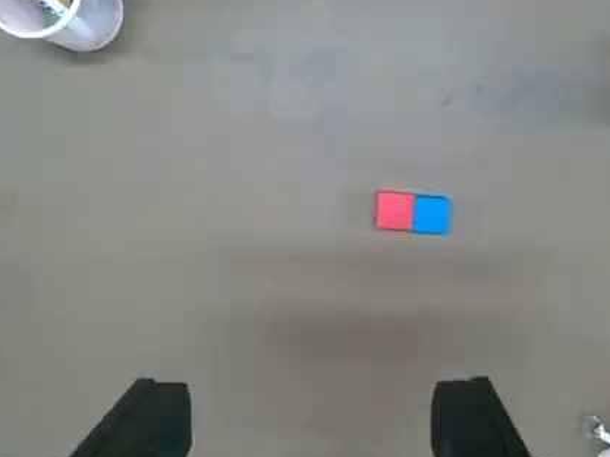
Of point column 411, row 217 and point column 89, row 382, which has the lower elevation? point column 89, row 382
